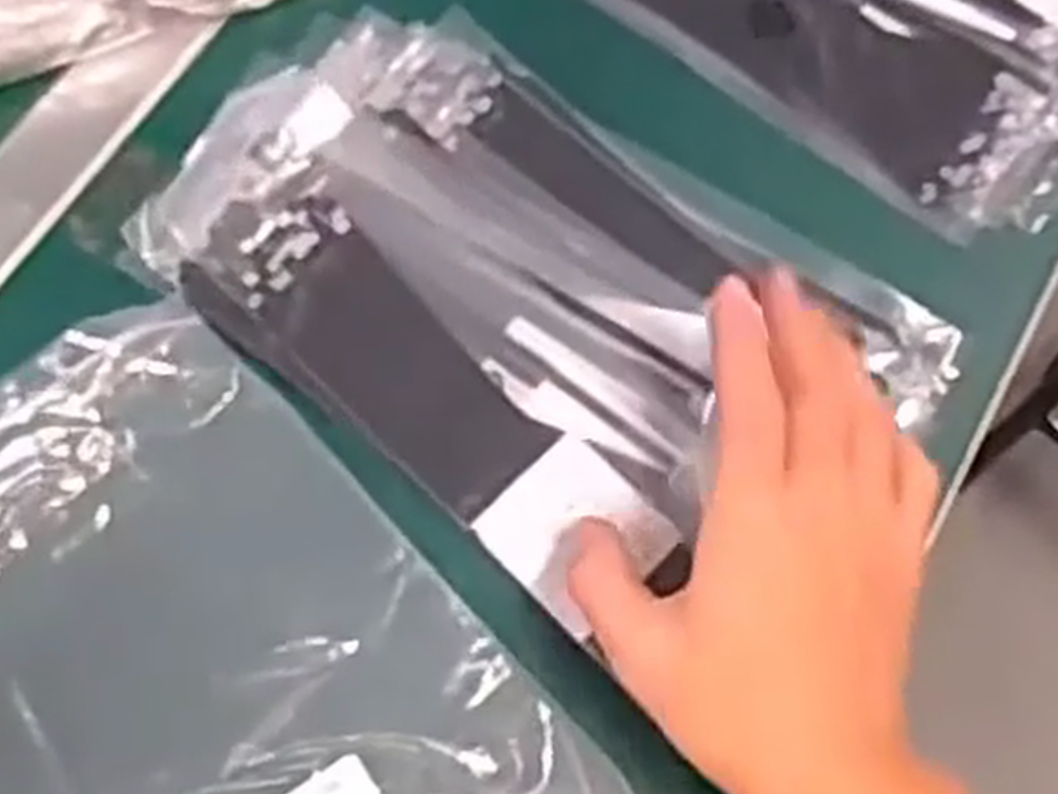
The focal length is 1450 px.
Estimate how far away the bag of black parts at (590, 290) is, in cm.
53.7
